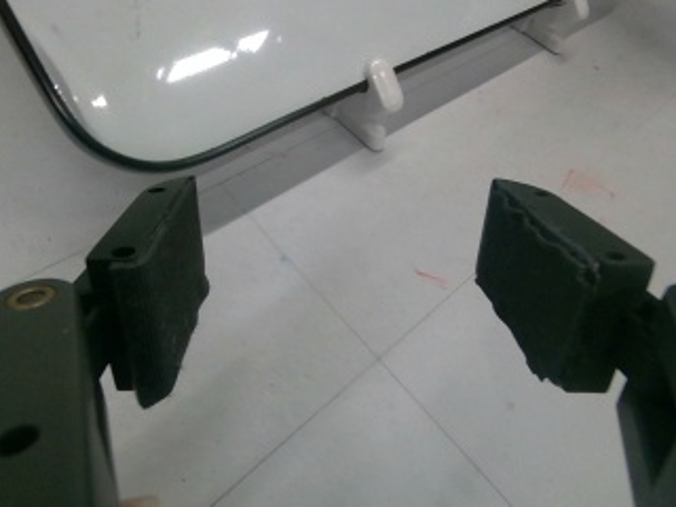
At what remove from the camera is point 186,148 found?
14.6cm

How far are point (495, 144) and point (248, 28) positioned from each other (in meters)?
0.14

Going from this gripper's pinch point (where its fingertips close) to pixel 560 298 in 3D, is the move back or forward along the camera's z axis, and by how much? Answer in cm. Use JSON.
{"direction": "back", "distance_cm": 2.3}

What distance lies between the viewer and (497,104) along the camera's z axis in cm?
25.7

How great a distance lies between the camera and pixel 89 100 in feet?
0.42

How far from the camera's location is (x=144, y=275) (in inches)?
2.93

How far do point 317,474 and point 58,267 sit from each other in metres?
0.11

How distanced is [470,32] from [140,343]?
219mm

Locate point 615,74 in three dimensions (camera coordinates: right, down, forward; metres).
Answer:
(0.180, -0.116, 0.305)

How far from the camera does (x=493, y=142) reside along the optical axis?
0.24 meters

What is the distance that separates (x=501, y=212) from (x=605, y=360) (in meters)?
0.04

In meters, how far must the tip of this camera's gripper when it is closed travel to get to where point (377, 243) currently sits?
0.08

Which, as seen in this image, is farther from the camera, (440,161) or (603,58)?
(603,58)

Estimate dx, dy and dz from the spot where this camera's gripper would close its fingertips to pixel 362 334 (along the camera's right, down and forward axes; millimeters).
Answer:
(9, 33, 51)

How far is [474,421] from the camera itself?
0.15 meters

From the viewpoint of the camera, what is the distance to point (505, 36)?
30.1 cm

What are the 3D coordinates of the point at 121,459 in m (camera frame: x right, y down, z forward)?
(-0.059, 0.056, 0.121)

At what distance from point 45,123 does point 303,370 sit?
14.5 centimetres

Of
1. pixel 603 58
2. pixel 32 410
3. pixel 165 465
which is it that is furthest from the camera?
pixel 603 58

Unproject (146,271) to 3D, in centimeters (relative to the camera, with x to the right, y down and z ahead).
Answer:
(-3.2, 0.3, 7.5)

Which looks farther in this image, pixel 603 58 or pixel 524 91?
pixel 603 58

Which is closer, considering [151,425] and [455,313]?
[151,425]

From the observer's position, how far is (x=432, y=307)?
0.564 ft

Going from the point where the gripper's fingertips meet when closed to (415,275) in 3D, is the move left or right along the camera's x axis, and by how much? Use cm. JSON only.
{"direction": "right", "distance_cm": 3.0}

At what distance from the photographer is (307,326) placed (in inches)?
6.16

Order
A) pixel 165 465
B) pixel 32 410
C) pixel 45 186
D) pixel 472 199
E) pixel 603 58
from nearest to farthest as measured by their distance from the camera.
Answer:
1. pixel 32 410
2. pixel 165 465
3. pixel 45 186
4. pixel 472 199
5. pixel 603 58

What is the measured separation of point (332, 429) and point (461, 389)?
47 millimetres
